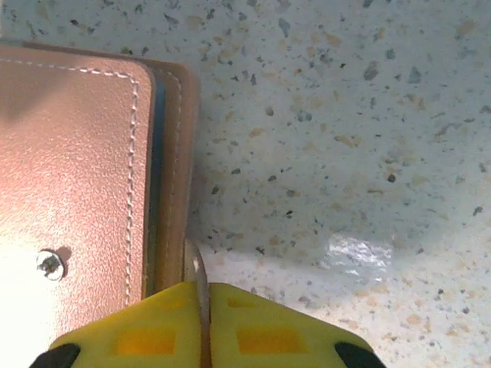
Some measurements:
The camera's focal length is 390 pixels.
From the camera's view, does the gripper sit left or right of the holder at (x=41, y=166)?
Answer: Right
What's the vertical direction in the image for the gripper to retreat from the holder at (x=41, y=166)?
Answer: Down
